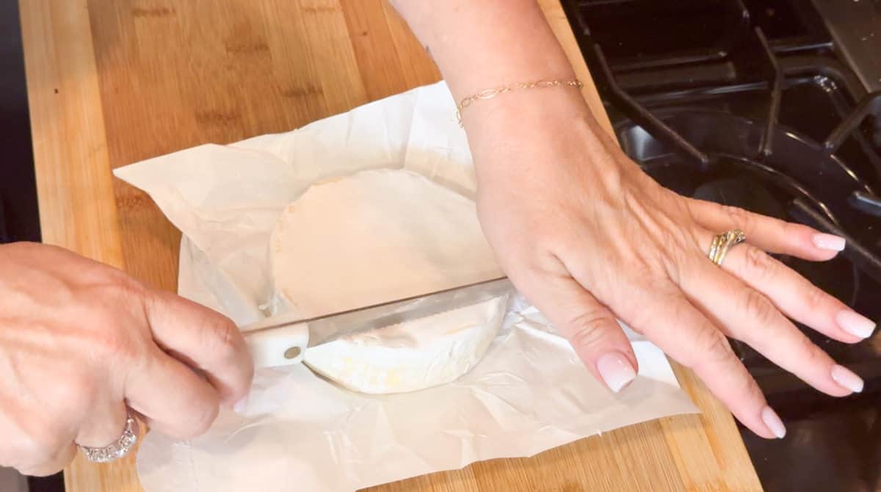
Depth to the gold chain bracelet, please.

Approx. 44.6 centimetres.

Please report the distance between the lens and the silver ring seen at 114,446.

Approx. 40.2 centimetres.

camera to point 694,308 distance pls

Approx. 42.2 centimetres.

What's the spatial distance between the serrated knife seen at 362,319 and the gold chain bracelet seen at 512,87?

Approx. 11.4 centimetres.

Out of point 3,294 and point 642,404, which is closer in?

Point 3,294.

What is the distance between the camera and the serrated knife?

Approx. 44.4 centimetres.

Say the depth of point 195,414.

Approx. 39.9 centimetres.

